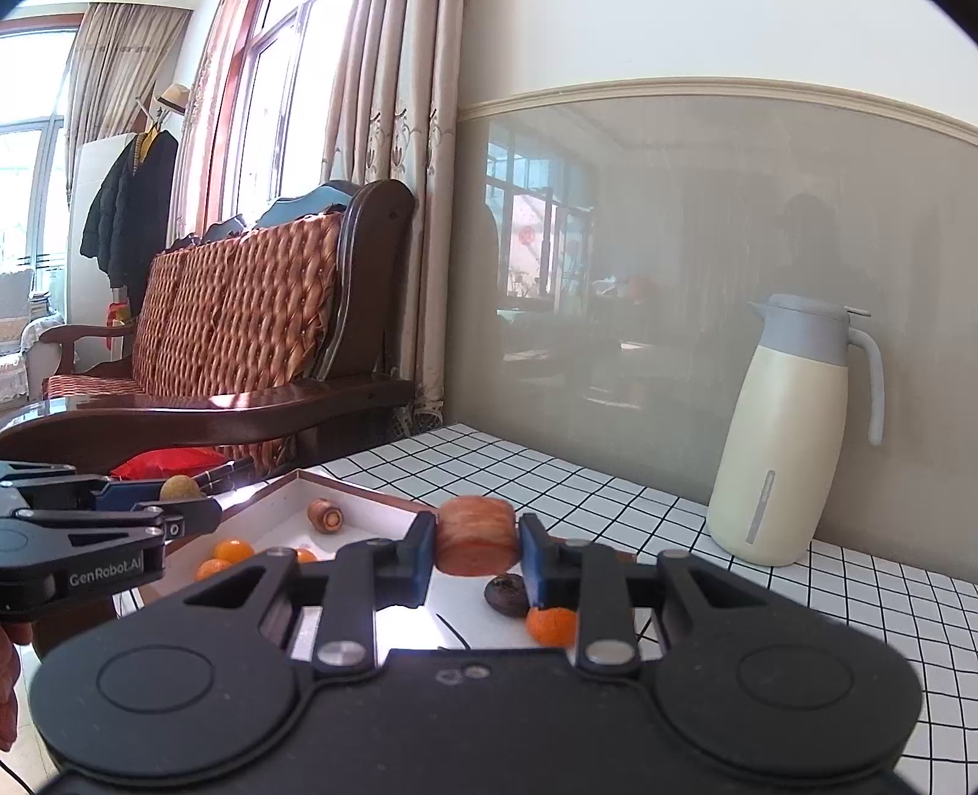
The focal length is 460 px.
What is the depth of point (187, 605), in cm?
6.2
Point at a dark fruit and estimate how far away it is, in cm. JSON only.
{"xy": [506, 595], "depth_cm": 31.9}
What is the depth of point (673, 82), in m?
0.46
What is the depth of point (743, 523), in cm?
39.3
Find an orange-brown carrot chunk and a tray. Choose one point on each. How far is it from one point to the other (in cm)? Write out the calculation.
Orange-brown carrot chunk: at (477, 536), depth ≈ 12.7 cm
Tray: at (367, 511), depth ≈ 41.1 cm
Gap across the image ≈ 11.7 cm
Depth gap = 41.1 - 12.7 = 28.4 cm
Total distance = √(gap across the image² + depth gap²) = √(11.7² + 28.4²) = 30.7 cm
